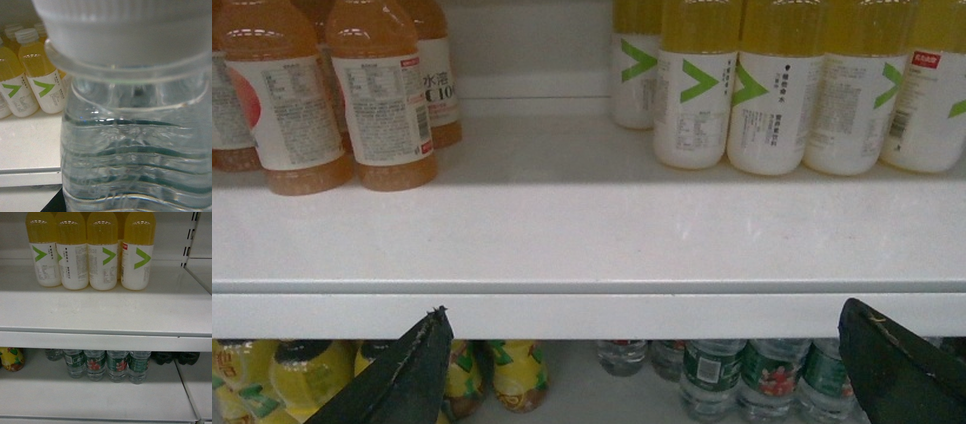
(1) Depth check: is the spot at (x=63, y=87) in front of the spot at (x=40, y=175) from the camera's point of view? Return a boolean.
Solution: False
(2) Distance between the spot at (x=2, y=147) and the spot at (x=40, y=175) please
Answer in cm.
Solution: 11.7 cm
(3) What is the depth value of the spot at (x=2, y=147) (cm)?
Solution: 36.4 cm
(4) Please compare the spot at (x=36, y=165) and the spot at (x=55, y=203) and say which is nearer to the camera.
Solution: The spot at (x=55, y=203)
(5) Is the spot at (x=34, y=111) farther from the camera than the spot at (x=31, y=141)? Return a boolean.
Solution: True
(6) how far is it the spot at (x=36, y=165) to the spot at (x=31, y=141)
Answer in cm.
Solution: 6.9 cm
